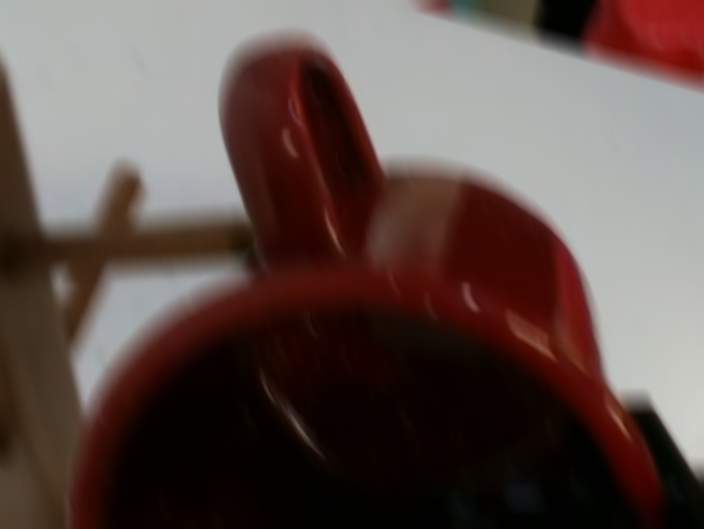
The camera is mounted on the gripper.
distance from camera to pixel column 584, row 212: 24.3 inches
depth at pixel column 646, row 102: 26.7 inches
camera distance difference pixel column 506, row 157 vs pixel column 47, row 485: 13.1 inches
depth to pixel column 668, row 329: 22.4 inches
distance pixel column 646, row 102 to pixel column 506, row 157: 4.5 inches
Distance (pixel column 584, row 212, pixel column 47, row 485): 15.6 inches
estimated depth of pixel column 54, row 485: 12.1 inches
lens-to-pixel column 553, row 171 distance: 25.0 inches
